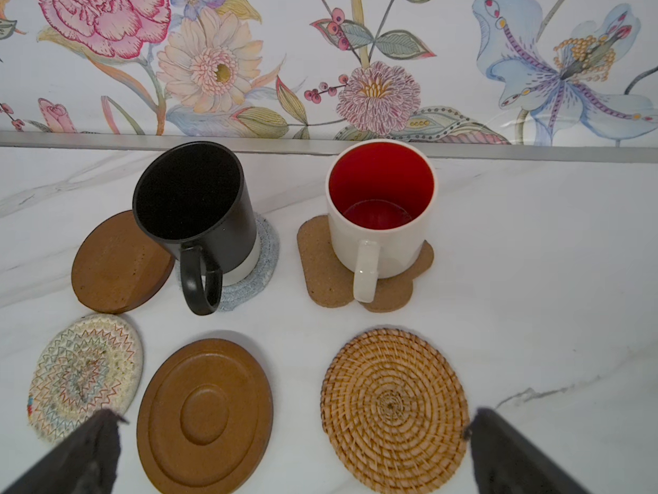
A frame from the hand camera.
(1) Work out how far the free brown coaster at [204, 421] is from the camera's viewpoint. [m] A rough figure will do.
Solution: 0.28 metres from the camera.
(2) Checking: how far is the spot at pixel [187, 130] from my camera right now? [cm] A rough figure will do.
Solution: Approximately 46 centimetres.
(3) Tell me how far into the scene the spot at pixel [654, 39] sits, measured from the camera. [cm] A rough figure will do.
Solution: It's roughly 34 centimetres from the lens.
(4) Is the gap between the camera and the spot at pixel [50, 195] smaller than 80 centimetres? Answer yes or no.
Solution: Yes.
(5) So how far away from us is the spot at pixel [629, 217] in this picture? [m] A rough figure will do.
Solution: About 0.35 metres.
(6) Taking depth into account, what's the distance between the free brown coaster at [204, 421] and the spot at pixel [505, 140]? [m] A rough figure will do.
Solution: I'd say 0.41 metres.
